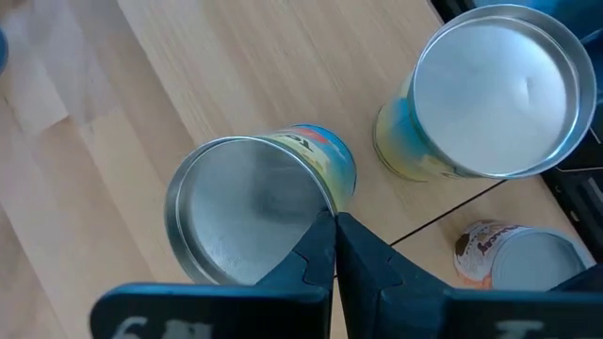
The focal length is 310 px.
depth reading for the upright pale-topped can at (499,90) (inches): 4.8
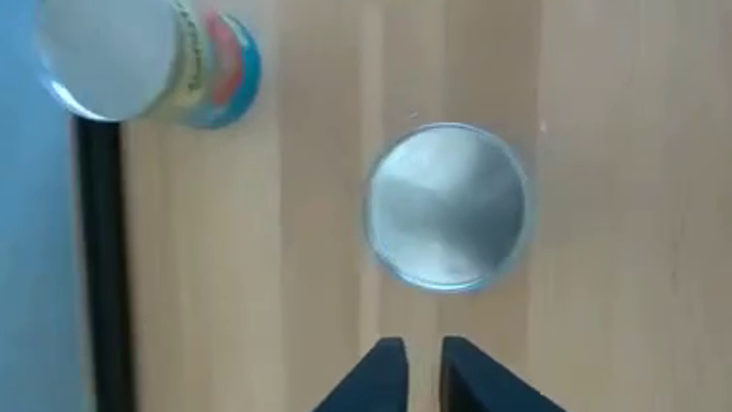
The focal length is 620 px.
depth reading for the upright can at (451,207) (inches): 9.7
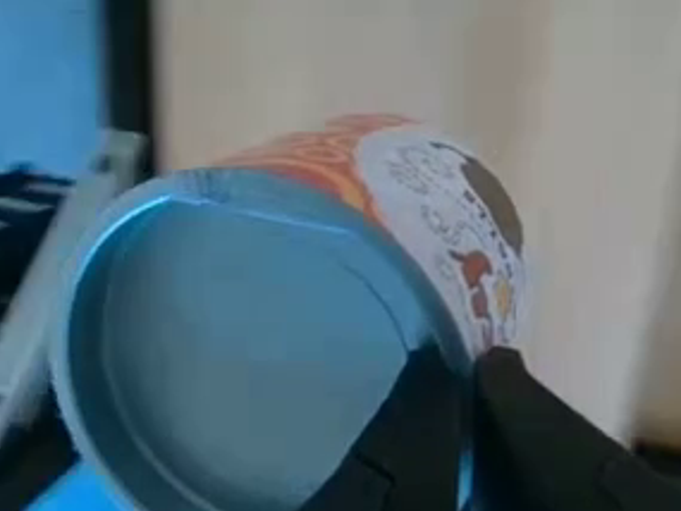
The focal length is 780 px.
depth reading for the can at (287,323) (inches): 4.8
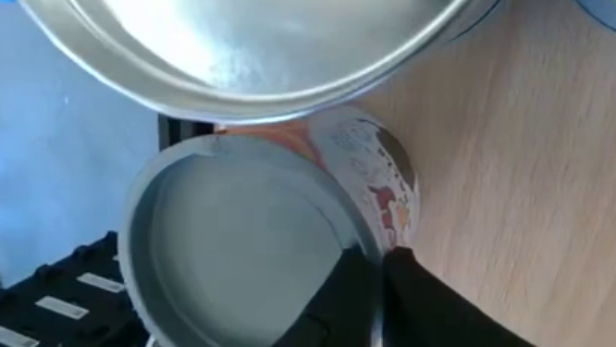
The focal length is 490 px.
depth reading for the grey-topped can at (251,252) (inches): 4.6
